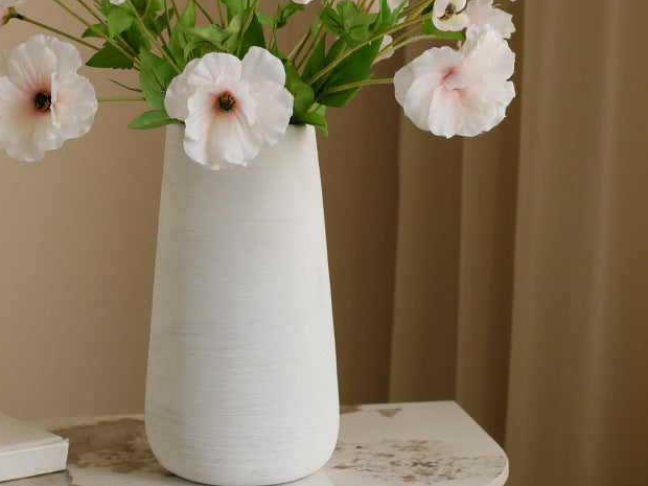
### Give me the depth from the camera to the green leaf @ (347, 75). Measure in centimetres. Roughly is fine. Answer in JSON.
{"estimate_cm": 121}

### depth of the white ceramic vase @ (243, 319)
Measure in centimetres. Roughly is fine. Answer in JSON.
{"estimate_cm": 120}

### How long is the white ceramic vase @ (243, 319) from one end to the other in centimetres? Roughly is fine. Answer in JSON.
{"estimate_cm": 24}

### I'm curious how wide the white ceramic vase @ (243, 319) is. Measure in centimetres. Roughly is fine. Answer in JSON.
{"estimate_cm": 13}

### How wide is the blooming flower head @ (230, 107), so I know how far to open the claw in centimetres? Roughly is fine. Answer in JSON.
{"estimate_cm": 7}

